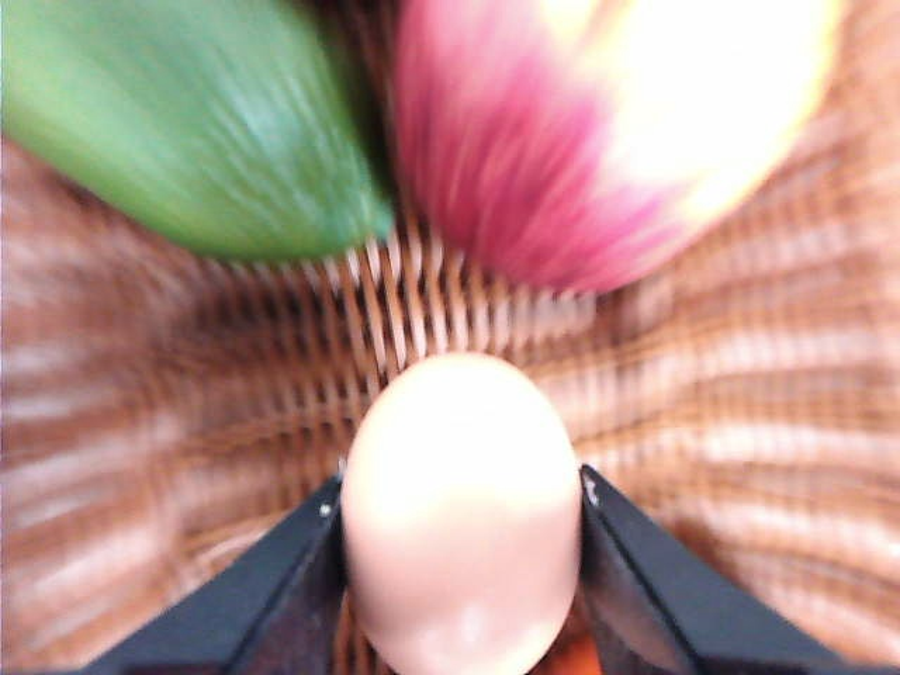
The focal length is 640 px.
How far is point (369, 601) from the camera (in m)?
0.10
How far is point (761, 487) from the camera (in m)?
0.16
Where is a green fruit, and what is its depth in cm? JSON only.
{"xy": [217, 118], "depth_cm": 11.3}
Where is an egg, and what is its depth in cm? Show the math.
Pixel: (460, 492)
Endpoints: (343, 513), (580, 513)
Apparent size = 580 − 343 = 237 px
True size ≈ 3.9 cm
Distance = focal length × true size ÷ apparent size = 640 × 3.9 ÷ 237 = 10.5 cm
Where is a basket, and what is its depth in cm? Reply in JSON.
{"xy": [186, 393], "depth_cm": 16.1}
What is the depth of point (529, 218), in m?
0.11
